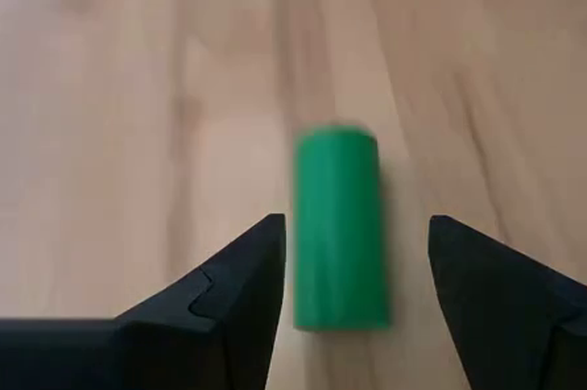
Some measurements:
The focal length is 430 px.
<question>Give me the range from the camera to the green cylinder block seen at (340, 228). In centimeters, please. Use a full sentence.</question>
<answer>As far as I can tell, the green cylinder block seen at (340, 228) is 13.2 cm from the camera.</answer>
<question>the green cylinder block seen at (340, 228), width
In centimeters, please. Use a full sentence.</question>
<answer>For the green cylinder block seen at (340, 228), the width is 2.9 cm.</answer>
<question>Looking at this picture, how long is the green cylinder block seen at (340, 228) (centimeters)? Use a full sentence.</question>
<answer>Measured along its longest side, the green cylinder block seen at (340, 228) is about 6.4 cm.</answer>
